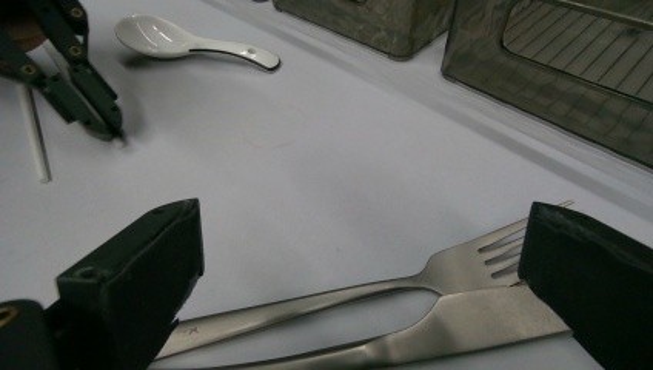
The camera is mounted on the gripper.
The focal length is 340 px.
Operator: how far is the spot at pixel <587, 279> from the steel fork @ <453, 267> in real life
(Unit: m)
Robot: 0.072
Operator: What's the z-distance of the spot at pixel <587, 279> from the camera in m?
Robot: 0.070
Operator: depth check: the steel fork @ <453, 267> vs the spot at pixel <626, 87>, which is farther
Robot: spot at pixel <626, 87>
Operator: Tell me the distance between the spot at pixel <328, 107> and the spot at pixel <325, 30>. (Unit: m)
Robot: 0.093
Operator: Checking: how far is the spot at pixel <328, 107> from my camera right now in m?
Robot: 0.210
